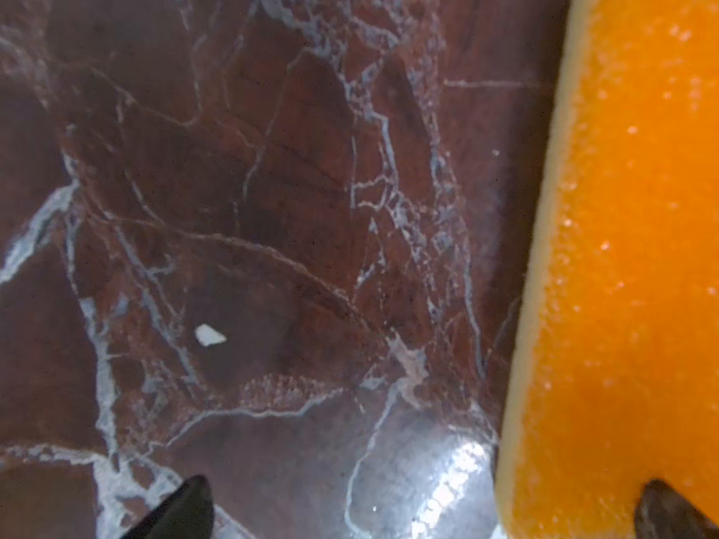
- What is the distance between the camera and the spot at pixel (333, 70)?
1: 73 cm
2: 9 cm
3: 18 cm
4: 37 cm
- 2
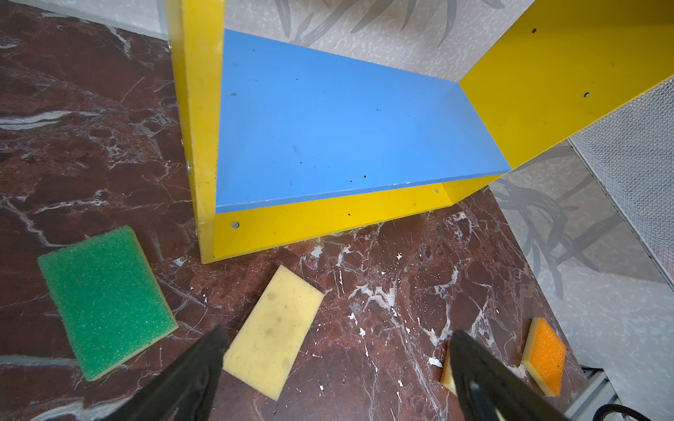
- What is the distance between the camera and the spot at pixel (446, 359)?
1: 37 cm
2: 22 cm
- 1
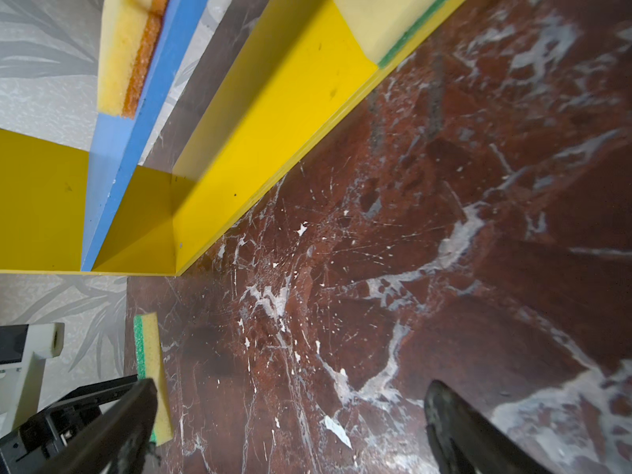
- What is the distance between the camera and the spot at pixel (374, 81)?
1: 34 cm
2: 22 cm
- 2
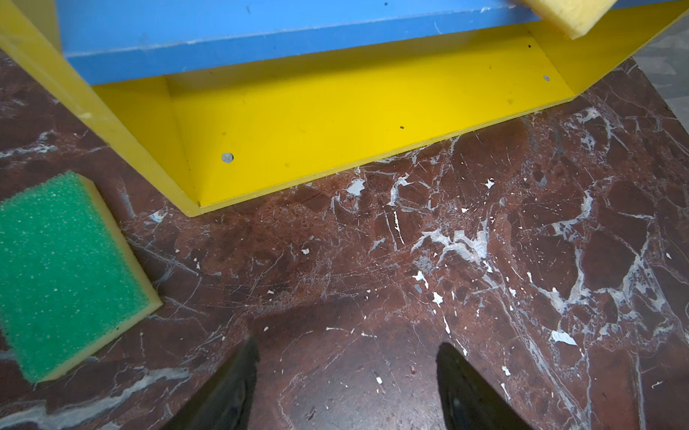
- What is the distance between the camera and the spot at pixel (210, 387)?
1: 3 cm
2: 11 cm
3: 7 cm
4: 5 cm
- 3
